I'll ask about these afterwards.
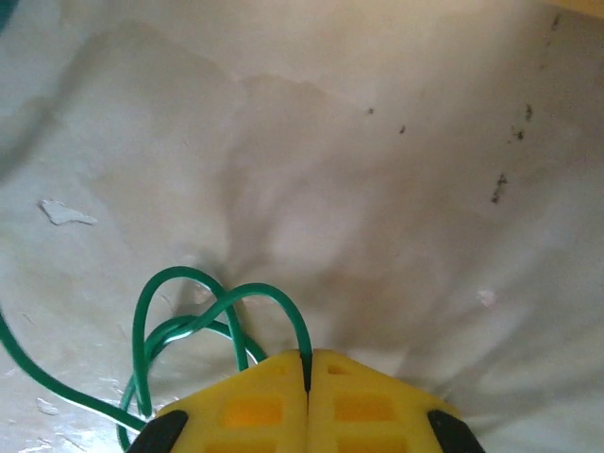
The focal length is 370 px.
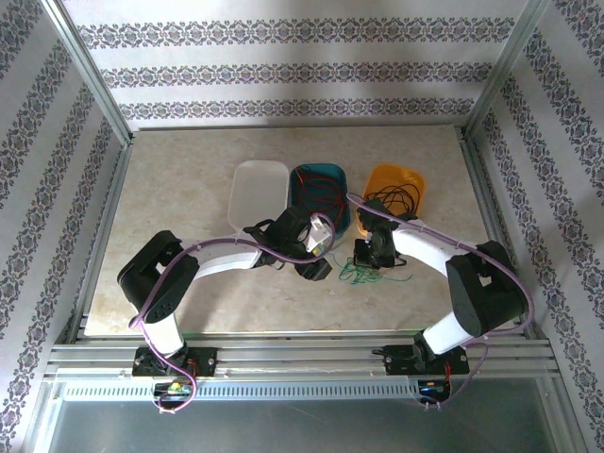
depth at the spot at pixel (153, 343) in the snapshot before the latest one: 0.108 meters
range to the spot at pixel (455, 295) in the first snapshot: 0.092 meters
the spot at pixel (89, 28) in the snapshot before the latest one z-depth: 0.085 meters
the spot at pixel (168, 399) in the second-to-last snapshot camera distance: 0.121 meters
